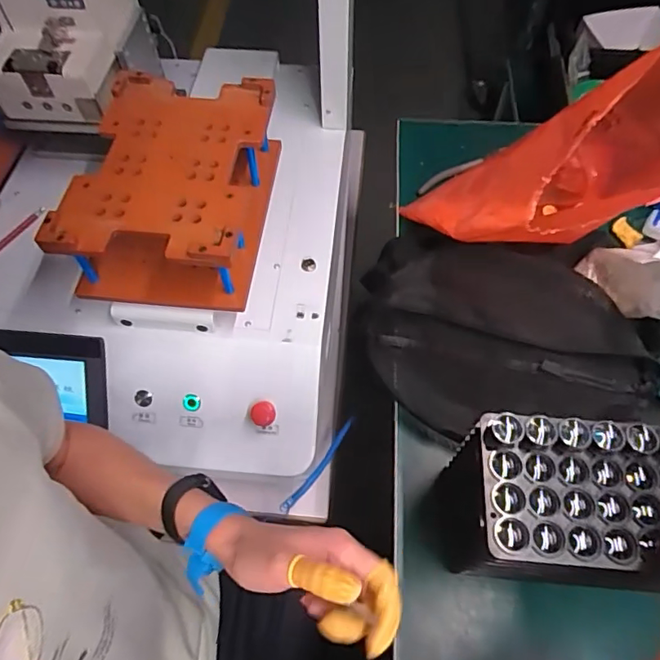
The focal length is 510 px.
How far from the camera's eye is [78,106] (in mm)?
626

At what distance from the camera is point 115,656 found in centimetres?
36.5

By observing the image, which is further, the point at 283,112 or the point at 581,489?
the point at 283,112

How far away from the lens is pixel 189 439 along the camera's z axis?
2.068 ft

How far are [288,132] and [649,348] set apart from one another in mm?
572

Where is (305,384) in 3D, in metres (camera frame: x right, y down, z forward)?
(-0.028, 0.064, 0.608)

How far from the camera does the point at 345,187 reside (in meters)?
1.010

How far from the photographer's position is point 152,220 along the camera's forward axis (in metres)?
0.518

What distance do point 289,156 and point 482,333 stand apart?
415 mm

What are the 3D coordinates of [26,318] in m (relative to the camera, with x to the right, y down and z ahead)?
(-0.364, -0.014, 0.617)

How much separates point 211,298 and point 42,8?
391 millimetres

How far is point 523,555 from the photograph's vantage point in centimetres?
34.2

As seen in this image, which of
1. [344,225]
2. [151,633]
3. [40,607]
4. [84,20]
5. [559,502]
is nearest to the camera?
[40,607]

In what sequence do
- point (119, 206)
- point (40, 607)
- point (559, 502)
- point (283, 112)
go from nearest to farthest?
point (40, 607) → point (559, 502) → point (119, 206) → point (283, 112)

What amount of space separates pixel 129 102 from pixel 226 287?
0.253 m

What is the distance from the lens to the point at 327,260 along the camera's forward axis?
650 millimetres

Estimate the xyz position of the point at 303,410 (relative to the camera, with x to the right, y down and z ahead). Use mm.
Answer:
(-32, 96, 614)

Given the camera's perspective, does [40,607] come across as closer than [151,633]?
Yes

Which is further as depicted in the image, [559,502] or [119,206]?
[119,206]

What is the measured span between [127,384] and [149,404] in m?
0.036

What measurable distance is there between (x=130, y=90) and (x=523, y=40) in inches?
64.51

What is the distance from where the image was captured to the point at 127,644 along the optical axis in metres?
0.379

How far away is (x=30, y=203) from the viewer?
70.9 cm
